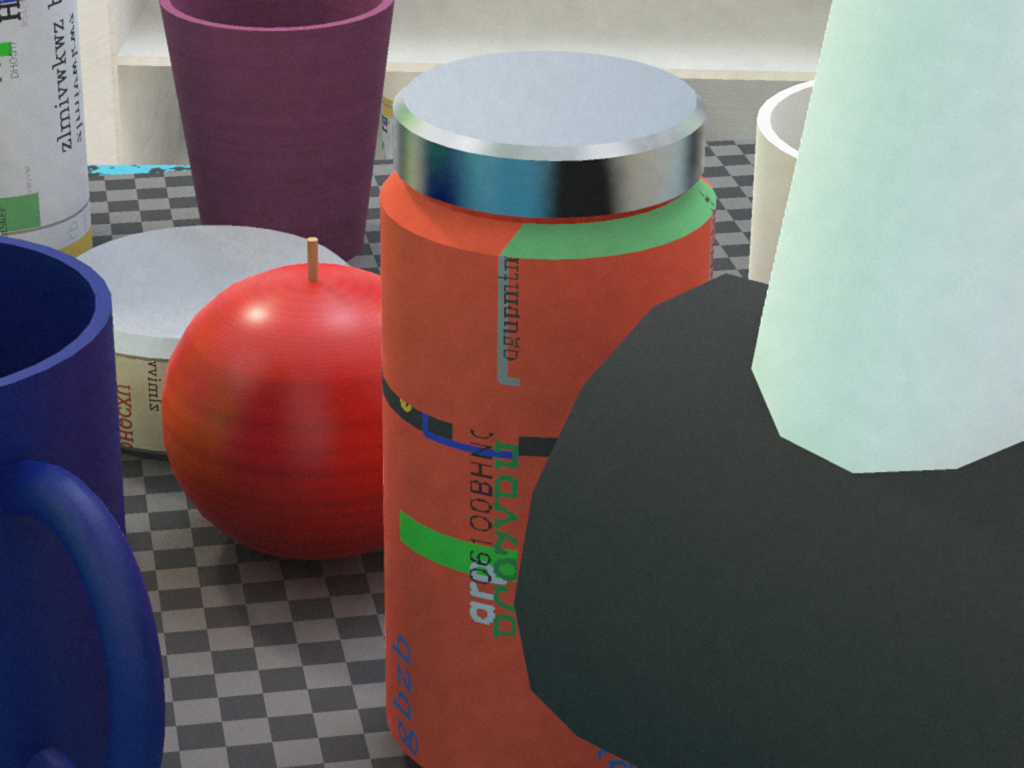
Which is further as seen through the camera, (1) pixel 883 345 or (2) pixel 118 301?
(2) pixel 118 301

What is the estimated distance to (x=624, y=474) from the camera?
39.0 cm

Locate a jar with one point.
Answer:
(502,350)

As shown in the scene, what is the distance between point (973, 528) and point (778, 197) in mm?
274

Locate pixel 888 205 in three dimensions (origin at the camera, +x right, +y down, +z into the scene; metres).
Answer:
(0.054, -0.025, 0.364)

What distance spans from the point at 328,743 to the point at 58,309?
0.110 metres

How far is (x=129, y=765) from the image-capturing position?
450mm

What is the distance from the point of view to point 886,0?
36.3cm

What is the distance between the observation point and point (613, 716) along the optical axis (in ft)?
1.314

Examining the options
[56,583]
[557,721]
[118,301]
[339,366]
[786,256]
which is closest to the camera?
[786,256]

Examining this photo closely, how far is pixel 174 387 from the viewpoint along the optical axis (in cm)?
59.0

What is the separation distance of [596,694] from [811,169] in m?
0.089

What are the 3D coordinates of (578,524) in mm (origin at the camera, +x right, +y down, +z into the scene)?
(10, 22, 392)

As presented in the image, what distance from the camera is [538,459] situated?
48.0 cm

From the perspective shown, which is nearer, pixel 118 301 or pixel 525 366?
pixel 525 366

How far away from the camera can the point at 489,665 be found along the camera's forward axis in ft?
1.644

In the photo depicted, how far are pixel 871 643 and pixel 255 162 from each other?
0.424m

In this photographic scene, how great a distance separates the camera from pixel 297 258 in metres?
0.690
